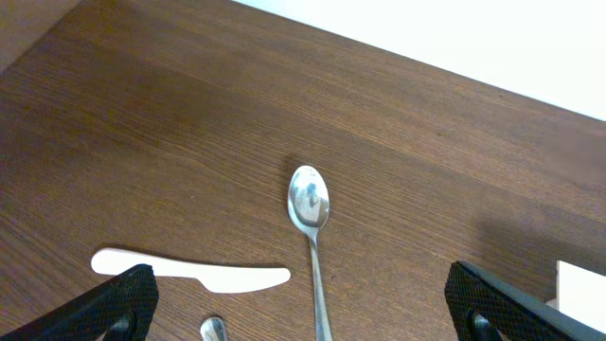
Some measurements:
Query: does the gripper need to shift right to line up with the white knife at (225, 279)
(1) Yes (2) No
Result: 2
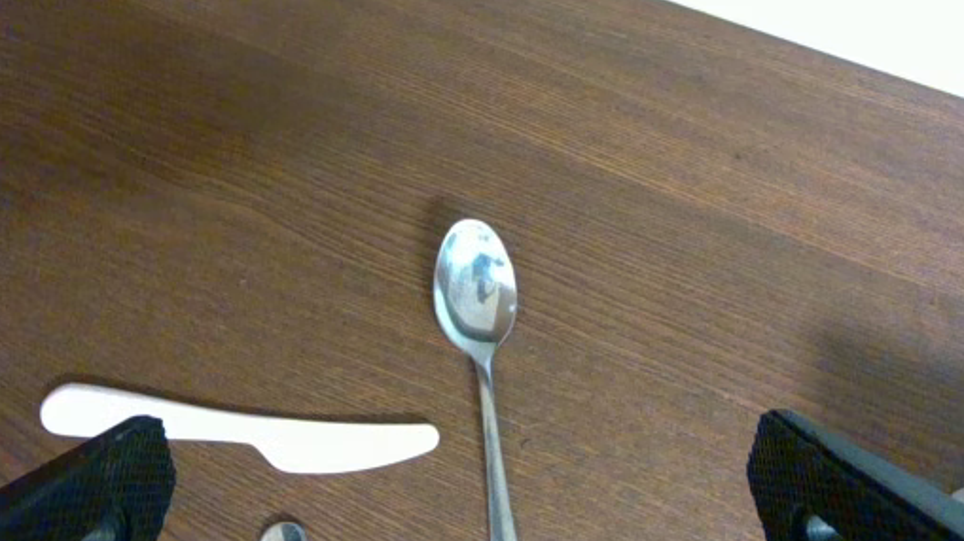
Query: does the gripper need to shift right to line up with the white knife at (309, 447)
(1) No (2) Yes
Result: 1
